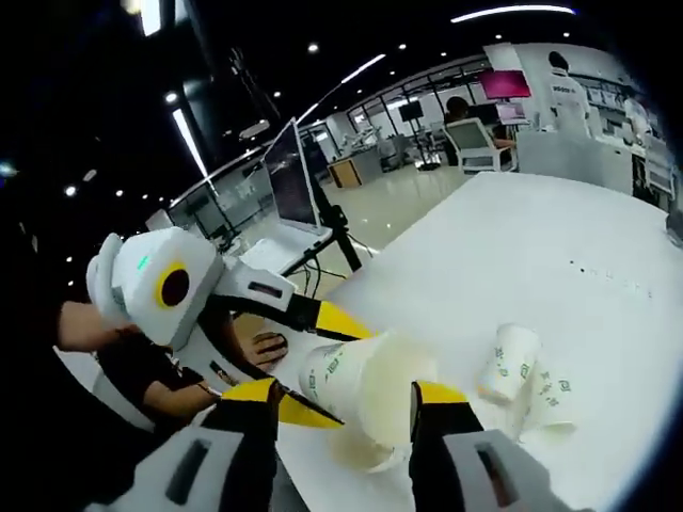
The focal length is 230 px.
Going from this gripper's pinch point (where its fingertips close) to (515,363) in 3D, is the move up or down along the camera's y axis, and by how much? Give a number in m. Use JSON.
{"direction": "down", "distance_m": 0.044}

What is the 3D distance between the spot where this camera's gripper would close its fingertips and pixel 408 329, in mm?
261

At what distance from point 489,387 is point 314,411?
0.633ft

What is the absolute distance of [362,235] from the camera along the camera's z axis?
8.286 ft

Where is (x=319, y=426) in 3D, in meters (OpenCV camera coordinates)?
(-0.016, 0.104, 0.126)

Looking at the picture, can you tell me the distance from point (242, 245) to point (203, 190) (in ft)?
15.619

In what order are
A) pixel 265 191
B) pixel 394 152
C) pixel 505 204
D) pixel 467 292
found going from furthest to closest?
pixel 265 191
pixel 394 152
pixel 505 204
pixel 467 292

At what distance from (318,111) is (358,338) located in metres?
6.415

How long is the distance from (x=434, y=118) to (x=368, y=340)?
553.5 cm

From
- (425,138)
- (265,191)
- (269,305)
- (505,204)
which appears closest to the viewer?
(269,305)

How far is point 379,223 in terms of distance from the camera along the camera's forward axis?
8.499 feet

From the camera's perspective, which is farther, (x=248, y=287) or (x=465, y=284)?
(x=465, y=284)

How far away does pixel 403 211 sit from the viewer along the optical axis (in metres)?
2.578

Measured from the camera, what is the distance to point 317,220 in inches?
16.61

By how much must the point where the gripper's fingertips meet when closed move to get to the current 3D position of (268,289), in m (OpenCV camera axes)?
(-0.066, -0.043, 0.031)

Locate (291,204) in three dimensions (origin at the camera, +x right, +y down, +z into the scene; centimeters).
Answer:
(-12.6, -17.0, 52.1)

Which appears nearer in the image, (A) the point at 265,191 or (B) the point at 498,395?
(B) the point at 498,395

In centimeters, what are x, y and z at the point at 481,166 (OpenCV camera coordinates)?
(117.5, -90.5, 147.4)

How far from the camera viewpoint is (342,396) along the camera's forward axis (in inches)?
4.23

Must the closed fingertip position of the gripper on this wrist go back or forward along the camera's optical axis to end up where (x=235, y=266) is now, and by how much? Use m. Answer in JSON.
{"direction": "forward", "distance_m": 0.031}

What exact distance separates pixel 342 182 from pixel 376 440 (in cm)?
523.1

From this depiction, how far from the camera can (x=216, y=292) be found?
149 mm

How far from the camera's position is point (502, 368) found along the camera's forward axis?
0.605ft

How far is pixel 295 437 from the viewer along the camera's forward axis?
0.894 ft

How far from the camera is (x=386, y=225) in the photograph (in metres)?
2.447

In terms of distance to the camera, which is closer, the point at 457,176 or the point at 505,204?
the point at 505,204

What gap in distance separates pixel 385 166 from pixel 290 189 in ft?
16.118
